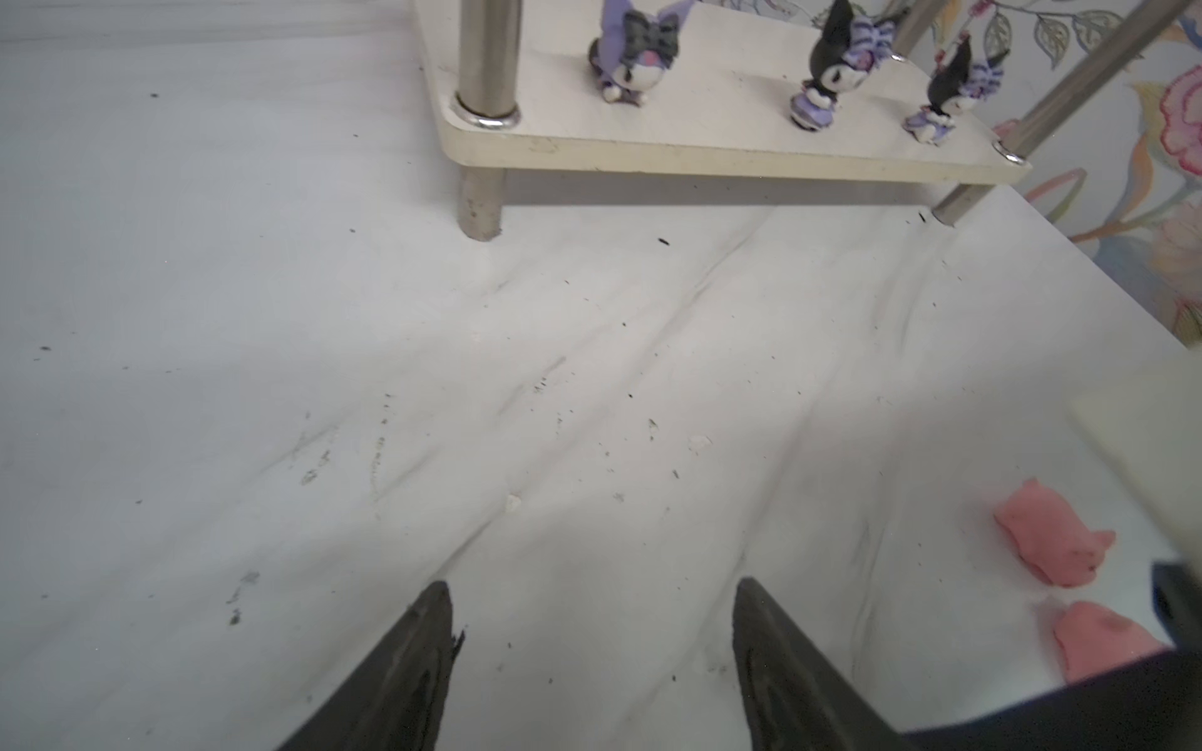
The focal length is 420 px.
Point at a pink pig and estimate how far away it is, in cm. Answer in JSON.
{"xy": [1062, 551], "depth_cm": 20.9}
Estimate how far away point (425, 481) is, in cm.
16.6
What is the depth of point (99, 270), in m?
0.17
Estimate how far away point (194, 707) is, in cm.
11.9
